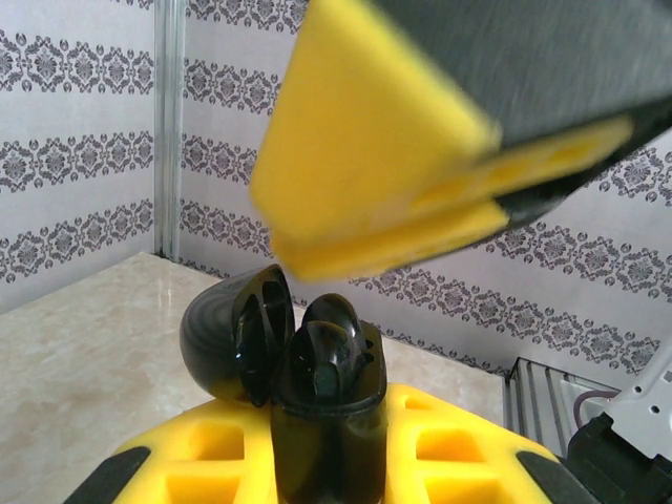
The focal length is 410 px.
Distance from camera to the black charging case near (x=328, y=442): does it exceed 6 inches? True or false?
false
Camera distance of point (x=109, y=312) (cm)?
The depth is 63 centimeters.
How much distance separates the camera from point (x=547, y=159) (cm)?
Roughly 7 centimeters.
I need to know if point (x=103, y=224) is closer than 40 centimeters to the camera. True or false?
false
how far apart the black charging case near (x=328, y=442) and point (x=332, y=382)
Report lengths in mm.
About 9 millimeters.
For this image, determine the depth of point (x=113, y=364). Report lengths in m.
0.53 meters, roughly.
